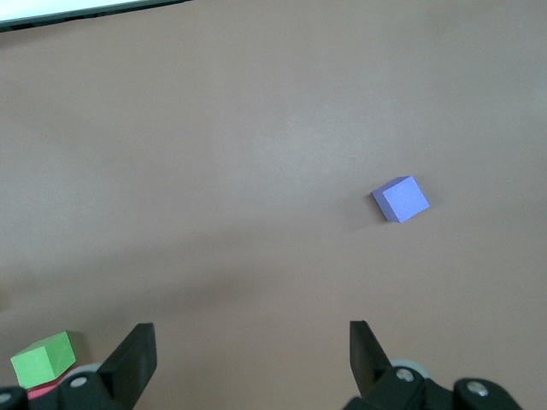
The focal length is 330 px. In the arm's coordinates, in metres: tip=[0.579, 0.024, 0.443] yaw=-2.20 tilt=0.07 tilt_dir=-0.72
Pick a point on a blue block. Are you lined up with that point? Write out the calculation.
Blue block: pixel (399, 198)
Going straight down, the gripper lands at: (266, 227)
Gap right in the image ≈ 0.223 m
Gap up in the image ≈ 0.052 m
Image right, in the arm's axes = (cos(yaw), sin(yaw)) = (cos(-2.20), sin(-2.20)) = (-0.589, -0.808)
Image up, in the arm's axes = (-sin(yaw), cos(yaw)) = (0.808, -0.589)
Move = gap right × image right + gap up × image up = 0.223 × (-0.589, -0.808) + 0.052 × (0.808, -0.589) = (-0.089, -0.211) m
Goal = tip + move = (0.579, 0.024) + (-0.089, -0.211) = (0.490, -0.187) m
Distance to move = √((-0.089)² + (-0.211)²) = 0.229 m
Lined up (within 0.02 m)? 0.229 ≥ 0.02, so no
